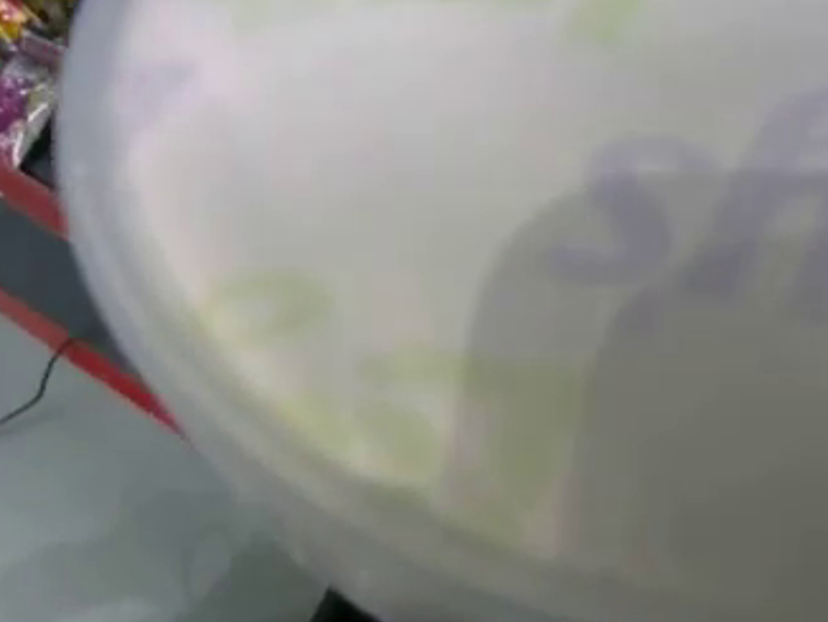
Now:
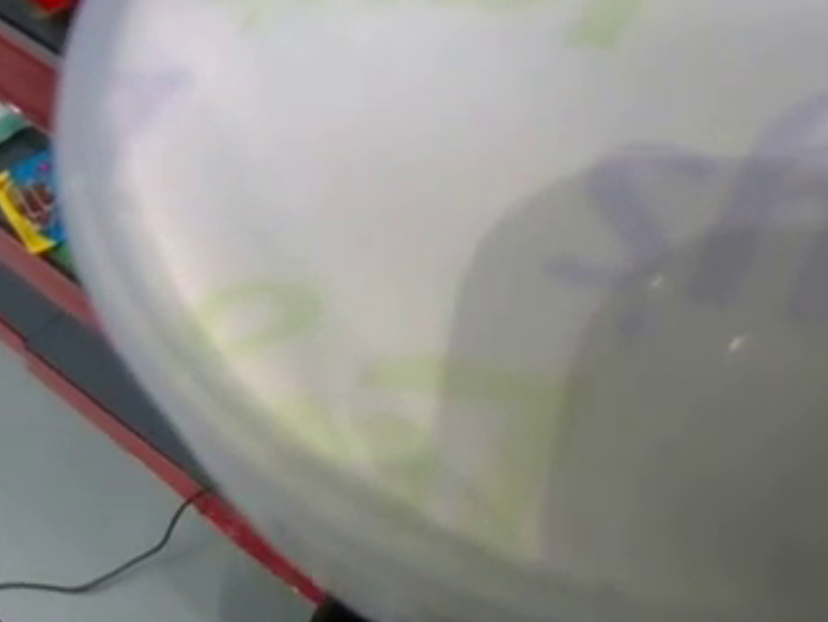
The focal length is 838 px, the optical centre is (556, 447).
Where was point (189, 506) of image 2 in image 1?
[60, 357]
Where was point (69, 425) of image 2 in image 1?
out of view
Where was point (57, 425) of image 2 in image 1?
out of view
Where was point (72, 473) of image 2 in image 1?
out of view
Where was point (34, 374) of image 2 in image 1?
out of view
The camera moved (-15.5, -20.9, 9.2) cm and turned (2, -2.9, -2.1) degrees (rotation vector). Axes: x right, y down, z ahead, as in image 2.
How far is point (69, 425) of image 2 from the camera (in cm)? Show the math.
Match in image 1: out of view, so can't triangulate
Depth by eye ≈ 137.2 cm
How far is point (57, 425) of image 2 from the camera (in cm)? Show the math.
Match in image 1: out of view, so can't triangulate
Depth by eye ≈ 137.3 cm
